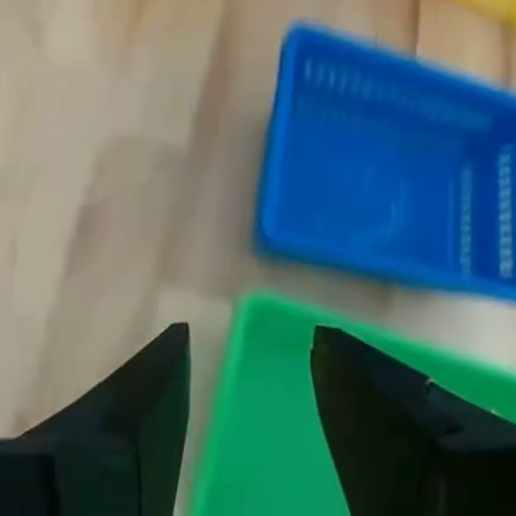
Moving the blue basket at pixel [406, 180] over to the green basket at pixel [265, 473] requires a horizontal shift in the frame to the left.
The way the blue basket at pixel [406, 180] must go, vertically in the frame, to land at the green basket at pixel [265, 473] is down.
